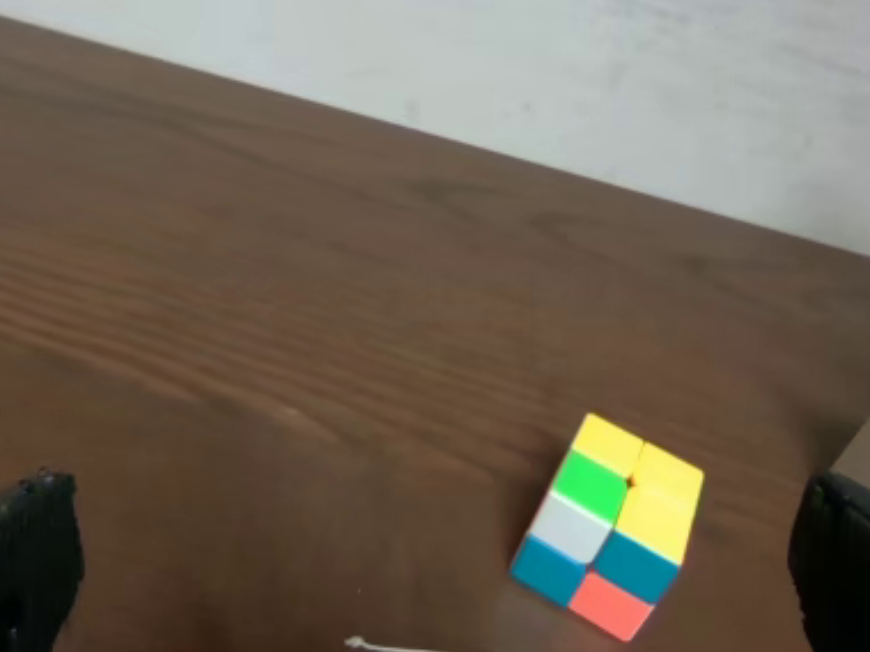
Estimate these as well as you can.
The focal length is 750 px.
Input: Tell me how far into the scene the cube at x=600, y=554 sits, measured from the camera. I need it in centimetres.
Output: 26.0
Input: For my lab report, what is the width of the cube at x=600, y=554 (centimetres)?
Output: 4.9
